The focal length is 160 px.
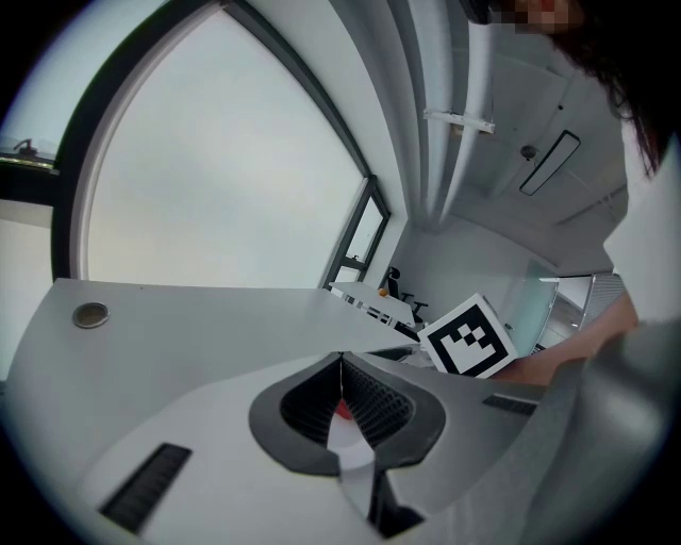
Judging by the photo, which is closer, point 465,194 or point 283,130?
point 283,130

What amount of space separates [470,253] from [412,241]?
1.129m

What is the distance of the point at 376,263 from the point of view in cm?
224.4

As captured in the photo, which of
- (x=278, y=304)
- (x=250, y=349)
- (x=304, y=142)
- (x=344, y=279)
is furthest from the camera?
(x=344, y=279)

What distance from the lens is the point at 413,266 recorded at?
9.398 feet

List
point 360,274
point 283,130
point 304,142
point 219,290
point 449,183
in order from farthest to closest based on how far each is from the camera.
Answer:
point 449,183 > point 360,274 > point 304,142 > point 283,130 > point 219,290

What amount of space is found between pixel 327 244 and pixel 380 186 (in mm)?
888

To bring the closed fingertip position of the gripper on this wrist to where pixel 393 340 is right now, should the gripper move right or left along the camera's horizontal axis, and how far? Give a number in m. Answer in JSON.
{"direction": "right", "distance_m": 0.184}

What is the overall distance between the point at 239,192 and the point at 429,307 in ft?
10.175

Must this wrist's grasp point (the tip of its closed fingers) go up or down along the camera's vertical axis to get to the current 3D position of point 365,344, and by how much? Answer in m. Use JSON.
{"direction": "down", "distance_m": 0.157}

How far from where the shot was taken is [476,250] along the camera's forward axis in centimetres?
241.3

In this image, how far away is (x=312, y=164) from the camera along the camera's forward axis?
0.893m

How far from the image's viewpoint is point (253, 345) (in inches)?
10.21

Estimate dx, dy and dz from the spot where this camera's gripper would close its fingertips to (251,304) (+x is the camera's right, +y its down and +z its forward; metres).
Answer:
(-0.239, 0.033, 0.274)

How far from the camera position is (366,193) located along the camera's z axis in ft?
4.683

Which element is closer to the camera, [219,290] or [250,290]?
[219,290]

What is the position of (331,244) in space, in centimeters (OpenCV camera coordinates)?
(-7.9, -25.6, 145.9)

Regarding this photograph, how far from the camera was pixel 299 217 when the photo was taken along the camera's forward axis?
1008 mm

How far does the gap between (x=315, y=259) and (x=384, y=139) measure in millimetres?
1039

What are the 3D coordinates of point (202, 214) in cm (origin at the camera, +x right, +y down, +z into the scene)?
(-57.2, -24.1, 52.7)

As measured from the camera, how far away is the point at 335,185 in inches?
45.73

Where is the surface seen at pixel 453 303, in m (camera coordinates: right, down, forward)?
(2.040, 0.572, 2.504)

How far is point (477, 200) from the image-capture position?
2.426m

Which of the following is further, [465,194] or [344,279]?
[465,194]

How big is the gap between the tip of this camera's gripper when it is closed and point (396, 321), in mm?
879

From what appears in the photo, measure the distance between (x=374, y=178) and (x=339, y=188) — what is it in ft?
1.453

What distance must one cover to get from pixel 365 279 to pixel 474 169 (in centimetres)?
278.5
